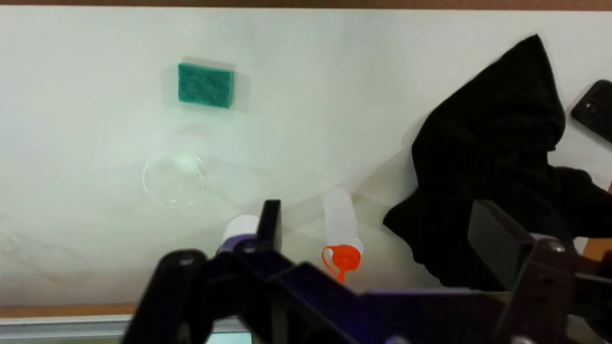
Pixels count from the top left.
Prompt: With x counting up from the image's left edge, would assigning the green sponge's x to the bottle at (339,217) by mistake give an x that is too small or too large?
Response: too small

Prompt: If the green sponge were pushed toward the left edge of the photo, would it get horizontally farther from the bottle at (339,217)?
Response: yes

